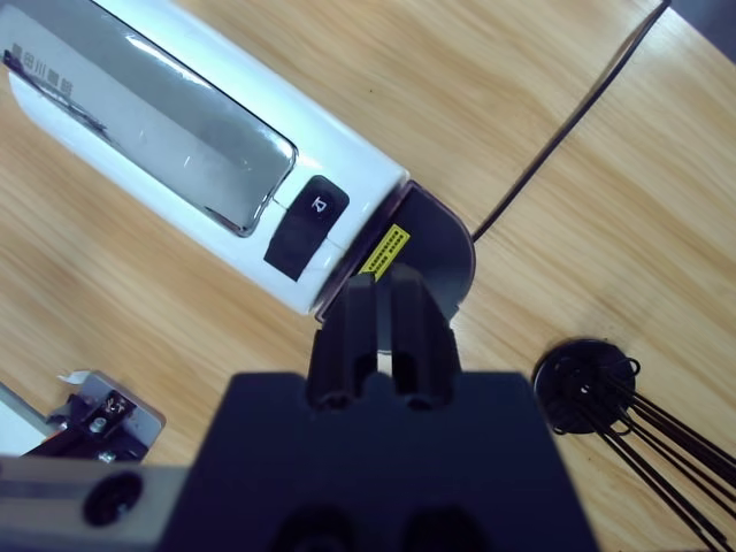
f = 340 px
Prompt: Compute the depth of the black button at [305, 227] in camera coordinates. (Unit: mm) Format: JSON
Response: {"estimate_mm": 156}

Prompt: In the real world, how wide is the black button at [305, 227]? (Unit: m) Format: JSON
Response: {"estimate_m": 0.020}

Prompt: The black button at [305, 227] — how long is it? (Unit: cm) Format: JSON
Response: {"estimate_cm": 4.7}

